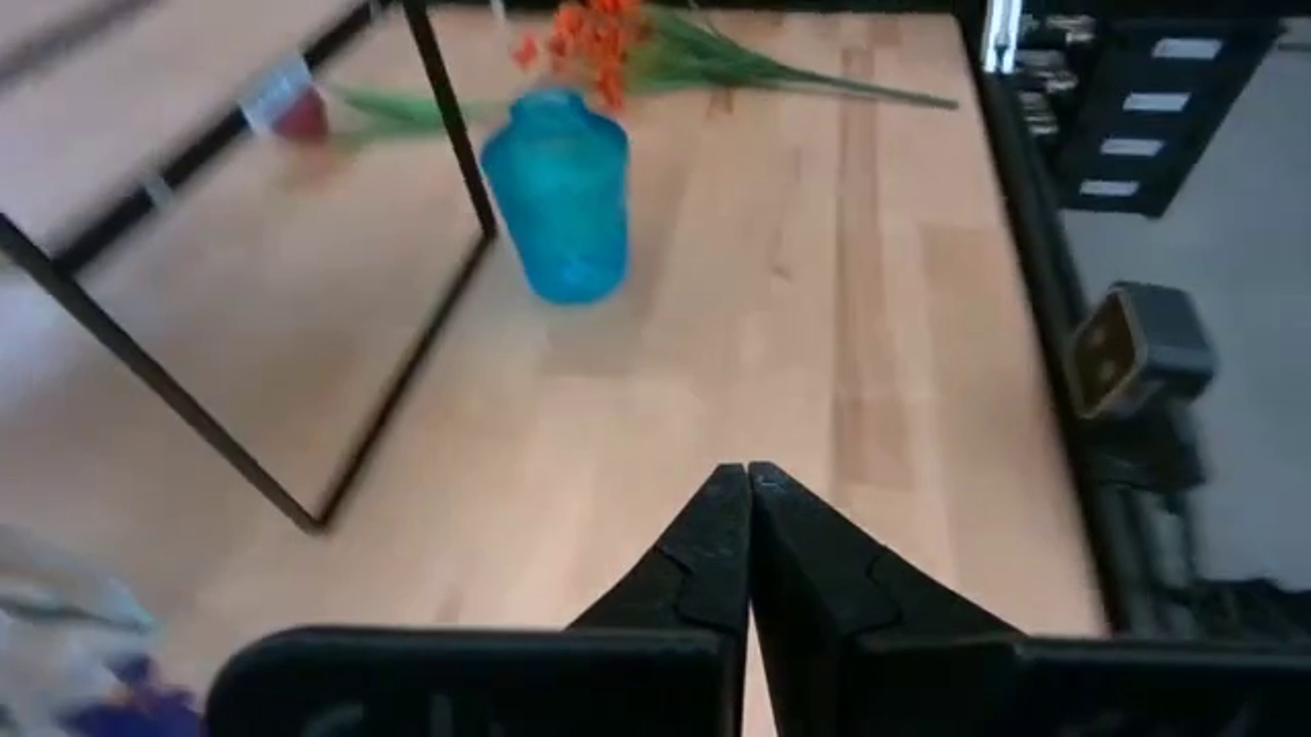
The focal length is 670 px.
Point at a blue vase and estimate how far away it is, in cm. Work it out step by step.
Pixel: (558, 152)
Edge pixels: (555, 89), (555, 301)
Size in the image = 301 - 89 = 212 px
Physical size ≈ 10.5 cm
Distance = focal length × physical size / size in the image = 670 × 10.5 / 212 = 33.2 cm
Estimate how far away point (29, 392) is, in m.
0.34
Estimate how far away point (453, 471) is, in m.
0.29
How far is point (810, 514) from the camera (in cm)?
8.2
